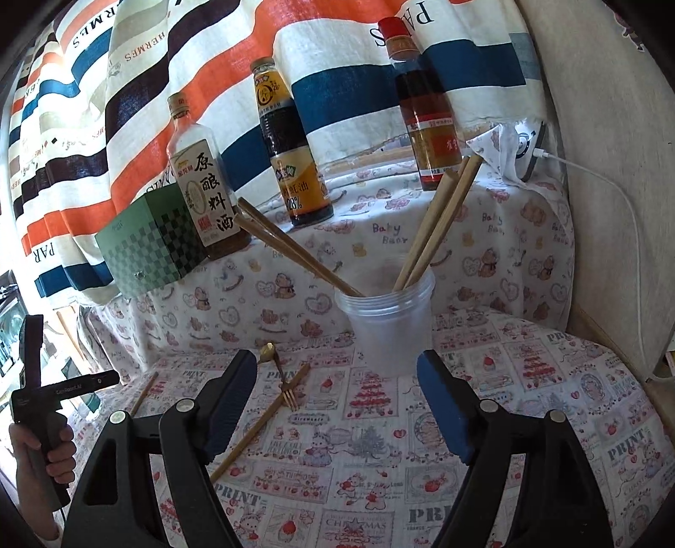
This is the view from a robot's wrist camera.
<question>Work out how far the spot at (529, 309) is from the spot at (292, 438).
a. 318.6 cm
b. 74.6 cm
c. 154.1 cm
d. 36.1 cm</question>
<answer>d</answer>
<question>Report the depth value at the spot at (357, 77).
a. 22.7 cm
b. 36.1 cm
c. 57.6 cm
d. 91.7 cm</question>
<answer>a</answer>
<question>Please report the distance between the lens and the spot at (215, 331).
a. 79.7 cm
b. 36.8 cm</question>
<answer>b</answer>
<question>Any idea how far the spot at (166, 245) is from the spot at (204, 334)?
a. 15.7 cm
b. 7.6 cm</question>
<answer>a</answer>
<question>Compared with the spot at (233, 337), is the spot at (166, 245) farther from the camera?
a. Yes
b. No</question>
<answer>b</answer>
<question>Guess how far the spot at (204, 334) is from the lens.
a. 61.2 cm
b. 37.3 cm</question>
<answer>b</answer>
